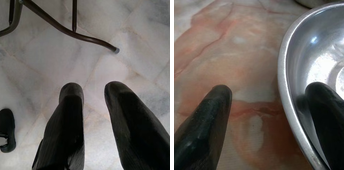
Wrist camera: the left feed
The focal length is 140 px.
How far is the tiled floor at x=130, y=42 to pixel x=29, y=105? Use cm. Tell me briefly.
About 56 centimetres apart.
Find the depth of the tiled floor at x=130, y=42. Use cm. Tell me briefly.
Maybe 69 centimetres.
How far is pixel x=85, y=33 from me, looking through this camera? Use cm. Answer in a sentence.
Its depth is about 68 centimetres.
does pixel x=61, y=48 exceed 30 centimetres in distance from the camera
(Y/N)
Y
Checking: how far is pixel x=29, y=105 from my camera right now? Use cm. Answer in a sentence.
It's roughly 65 centimetres from the lens.
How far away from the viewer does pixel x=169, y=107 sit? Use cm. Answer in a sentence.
The camera is 68 centimetres from pixel x=169, y=107.
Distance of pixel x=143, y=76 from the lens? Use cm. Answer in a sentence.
The camera is 68 centimetres from pixel x=143, y=76.
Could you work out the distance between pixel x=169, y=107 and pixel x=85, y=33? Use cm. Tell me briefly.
Around 52 centimetres.
